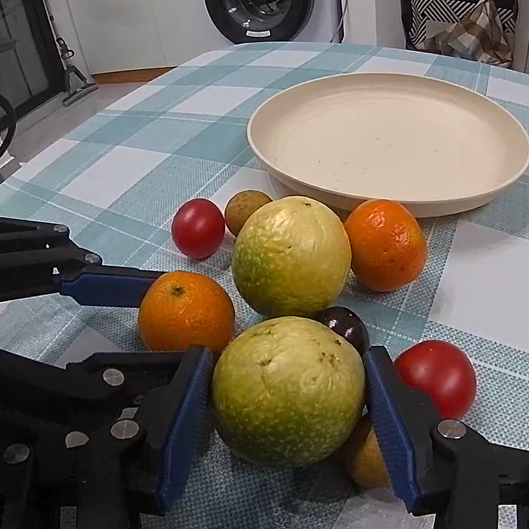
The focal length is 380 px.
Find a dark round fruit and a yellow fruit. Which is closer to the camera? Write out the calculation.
Dark round fruit: at (349, 323), depth ≈ 13.7 cm
Yellow fruit: at (243, 202), depth ≈ 19.2 cm
Comparison: 13.7 < 19.2
Closer to the camera: dark round fruit
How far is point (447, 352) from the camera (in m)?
0.117
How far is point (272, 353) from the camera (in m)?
0.101
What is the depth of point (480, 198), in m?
0.176
